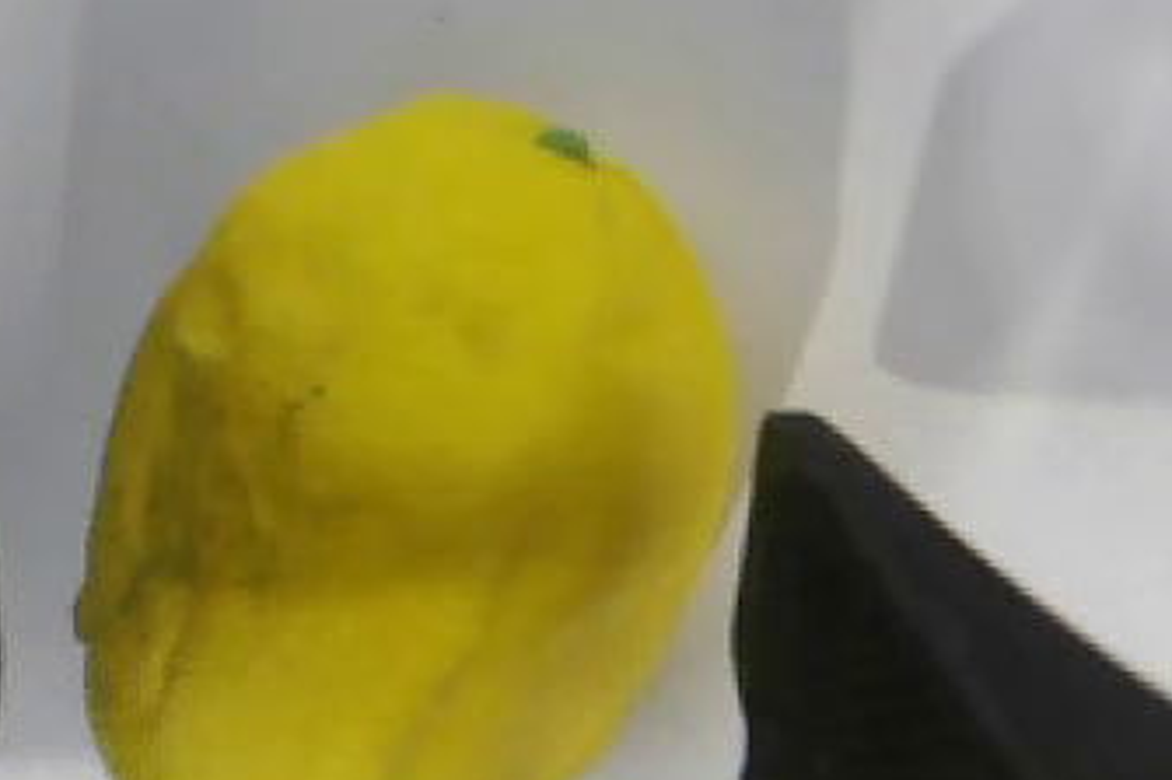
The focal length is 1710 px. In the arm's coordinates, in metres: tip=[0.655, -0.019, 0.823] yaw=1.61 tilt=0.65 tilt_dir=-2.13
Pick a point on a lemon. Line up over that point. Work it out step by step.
Lemon: pixel (414, 487)
Spot straight below the gripper: (375, 527)
Gap right in the picture ~ 0.002 m
Gap up in the picture ~ 0.003 m
Picture right, in the arm's axes = (cos(yaw), sin(yaw)) = (cos(1.61), sin(1.61)) = (-0.039, 0.999)
Picture up, in the arm's axes = (-sin(yaw), cos(yaw)) = (-0.999, -0.039)
Move = gap right * picture right + gap up * picture up = 0.002 * (-0.039, 0.999) + 0.003 * (-0.999, -0.039) = (-0.003, 0.002) m
New position = tip + move = (0.655, -0.019) + (-0.003, 0.002) = (0.652, -0.017) m
Distance to move = sqrt((-0.003)**2 + 0.002**2) = 0.004 m
Lined up already (within 0.02 m)? 0.004 < 0.02, so yes
